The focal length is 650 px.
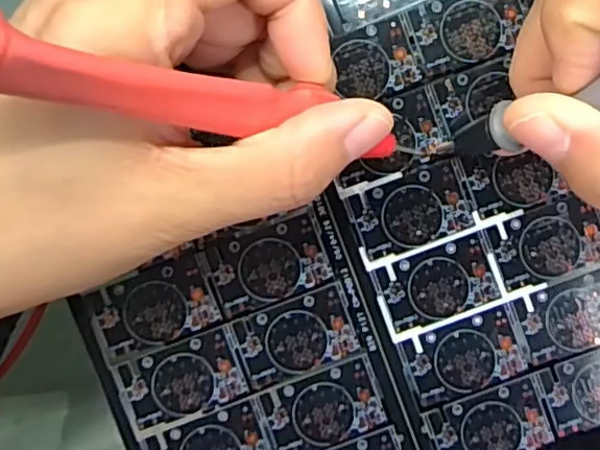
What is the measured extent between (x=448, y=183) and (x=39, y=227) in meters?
0.113

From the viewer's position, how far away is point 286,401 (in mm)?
219

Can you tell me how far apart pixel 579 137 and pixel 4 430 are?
247 millimetres

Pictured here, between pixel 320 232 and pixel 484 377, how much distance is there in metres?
0.069

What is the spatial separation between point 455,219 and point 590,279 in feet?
0.152

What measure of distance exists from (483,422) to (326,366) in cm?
5.3

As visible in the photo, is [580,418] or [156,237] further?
[580,418]

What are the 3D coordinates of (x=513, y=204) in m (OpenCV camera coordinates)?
(0.067, -0.006, 0.198)

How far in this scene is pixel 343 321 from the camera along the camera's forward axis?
213 millimetres

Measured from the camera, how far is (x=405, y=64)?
0.640 feet

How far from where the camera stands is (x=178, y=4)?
141 millimetres

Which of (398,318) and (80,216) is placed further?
(398,318)

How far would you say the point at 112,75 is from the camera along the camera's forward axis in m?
0.129

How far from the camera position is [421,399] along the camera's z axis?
0.213 m

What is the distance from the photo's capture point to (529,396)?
0.207 m

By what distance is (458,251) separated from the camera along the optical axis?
20.3cm

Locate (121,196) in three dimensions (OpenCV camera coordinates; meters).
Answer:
(-0.038, -0.007, 0.153)

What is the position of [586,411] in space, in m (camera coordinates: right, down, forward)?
(0.090, 0.058, 0.204)

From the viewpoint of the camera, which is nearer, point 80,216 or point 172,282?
point 80,216

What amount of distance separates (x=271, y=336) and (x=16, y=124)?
10.5 cm

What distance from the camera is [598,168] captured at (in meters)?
0.138
